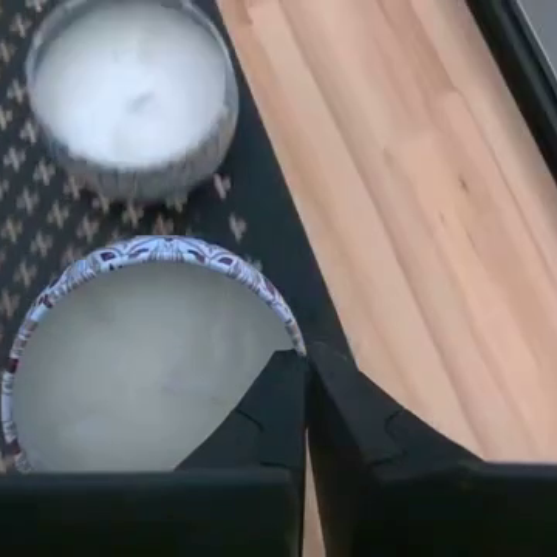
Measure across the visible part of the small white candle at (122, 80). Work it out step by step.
Actual size ≈ 5.4 cm
Edge pixels: (42, 57), (221, 110)
Size in pixels = √((221 - 42)² + (110 - 57)²) = 187 px
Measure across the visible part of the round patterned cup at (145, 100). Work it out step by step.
Actual size ≈ 5.9 cm
Edge pixels: (30, 100), (237, 100)
Size in pixels = 237 - 30 = 207 px
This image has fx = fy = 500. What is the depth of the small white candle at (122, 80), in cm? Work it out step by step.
Depth = focal length · actual size / size in pixels = 500 · 5.4 / 187 = 14.4 cm
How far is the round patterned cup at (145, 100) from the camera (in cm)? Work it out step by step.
Depth = focal length · actual size / size in pixels = 500 · 5.9 / 207 = 14.3 cm
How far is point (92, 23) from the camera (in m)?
0.147
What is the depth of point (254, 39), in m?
0.338
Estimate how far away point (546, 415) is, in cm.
32.2
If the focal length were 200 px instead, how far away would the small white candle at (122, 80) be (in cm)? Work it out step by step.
Depth = focal length · actual size / size in pixels = 200 · 5.4 / 187 = 5.8 cm
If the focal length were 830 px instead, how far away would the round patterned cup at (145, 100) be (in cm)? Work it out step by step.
Depth = focal length · actual size / size in pixels = 830 · 5.9 / 207 = 23.7 cm
